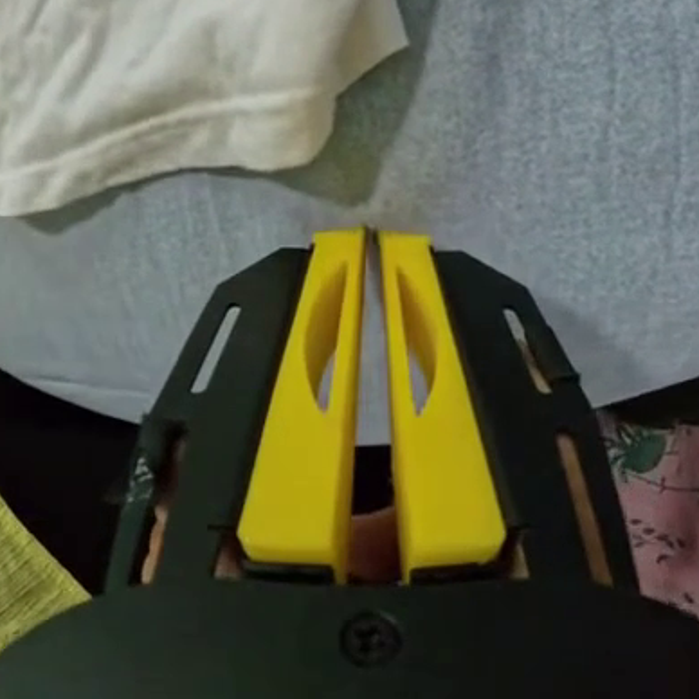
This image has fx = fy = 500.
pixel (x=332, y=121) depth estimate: 0.20 metres
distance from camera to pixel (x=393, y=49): 0.18 metres
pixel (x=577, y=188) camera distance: 0.19 metres
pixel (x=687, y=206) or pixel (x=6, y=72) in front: Pixel (x=687, y=206)
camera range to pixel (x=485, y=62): 0.18 metres
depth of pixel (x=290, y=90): 0.18 metres
